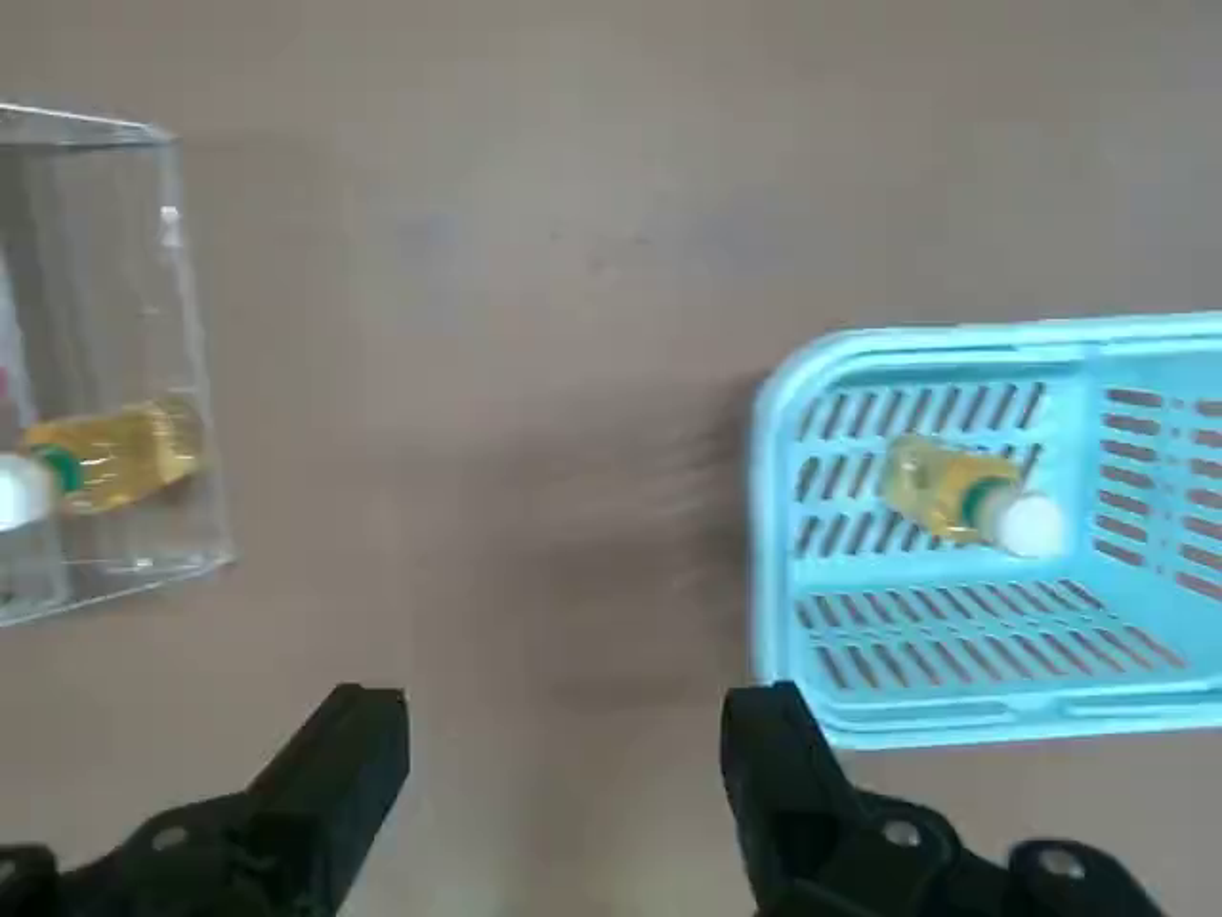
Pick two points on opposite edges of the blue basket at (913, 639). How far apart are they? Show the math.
Real span: about 23.1 cm
Edge pixels: (979, 327), (1000, 739)
Apparent span = sqrt((1000 - 979)^2 + (739 - 327)^2) = 413 px
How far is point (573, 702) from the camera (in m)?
0.60
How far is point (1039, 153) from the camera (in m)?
0.53
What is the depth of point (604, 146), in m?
0.52
